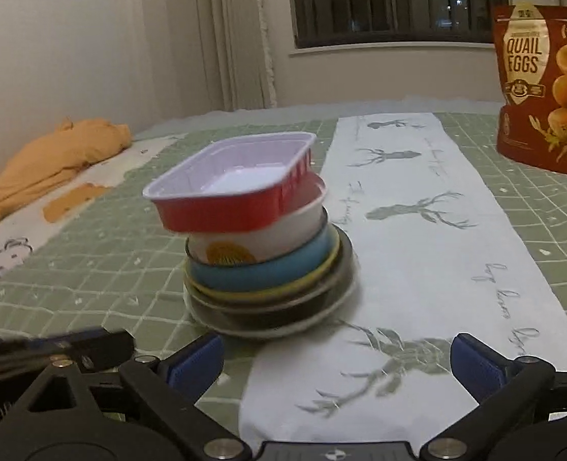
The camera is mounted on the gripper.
Q1. Of the point at (150, 208) and the point at (295, 279), which one is farther from the camera?
A1. The point at (150, 208)

Q2. Estimate how far from the lens the point at (317, 393) is.
A2. 28 cm

Q3. distance from camera to the point at (299, 18)?
A3. 221 cm

Q4. distance from camera to the point at (204, 211)?
A4. 28 cm

Q5. what is distance of the point at (349, 139) to the camera
A5. 93 cm

Q6. What's the camera's distance to the point at (403, 104)?
A6. 130 cm

